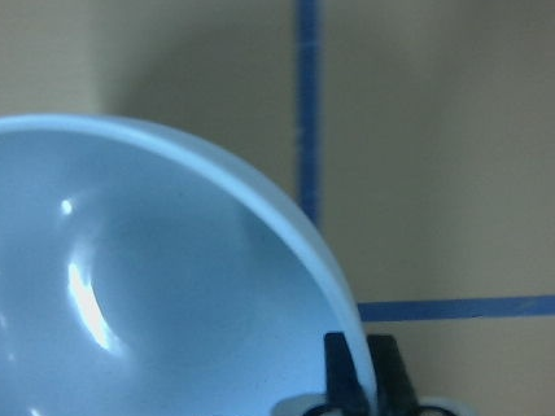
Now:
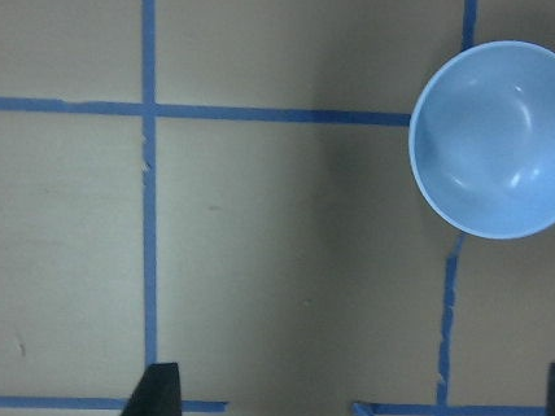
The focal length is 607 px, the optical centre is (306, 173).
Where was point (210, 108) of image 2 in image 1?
[486, 305]
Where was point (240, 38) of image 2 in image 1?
[536, 200]
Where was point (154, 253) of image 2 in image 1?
out of view
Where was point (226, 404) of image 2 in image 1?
out of view
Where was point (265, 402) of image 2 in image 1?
out of view
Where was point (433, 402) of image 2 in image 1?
out of view
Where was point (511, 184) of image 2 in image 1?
out of view
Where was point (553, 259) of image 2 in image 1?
out of view
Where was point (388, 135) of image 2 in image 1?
out of view
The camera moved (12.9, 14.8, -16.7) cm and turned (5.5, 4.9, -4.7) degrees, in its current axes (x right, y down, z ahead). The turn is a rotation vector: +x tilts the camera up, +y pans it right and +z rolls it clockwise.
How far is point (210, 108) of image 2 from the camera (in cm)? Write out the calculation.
Match in image 1: (486, 305)
Lens distortion: small
Without the rotation = (486, 305) rotated by (-5.5, -4.9, 4.7) degrees = (421, 376)
Shift in y = 376 - 108 = 268 px
Pixels from centre = 376 - 173 = 203 px
Depth = (focal length * move down - pixels from centre * move ahead) / shift = (607 * 14.8 - 203 * (-16.7)) / 268 = (8983.6 - (-3390.1)) / 268 = 12373.7 / 268 = 46.2 cm
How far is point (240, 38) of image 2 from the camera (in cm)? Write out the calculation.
Match in image 1: (536, 200)
Lens distortion: small
Without the rotation = (536, 200) rotated by (-5.5, -4.9, 4.7) degrees = (475, 274)
Shift in y = 274 - 38 = 236 px
Pixels from centre = 274 - 173 = 101 px
Depth = (focal length * move down - pixels from centre * move ahead) / shift = (607 * 14.8 - 101 * (-16.7)) / 236 = (8983.6 - (-1686.7)) / 236 = 10670.3 / 236 = 45.2 cm
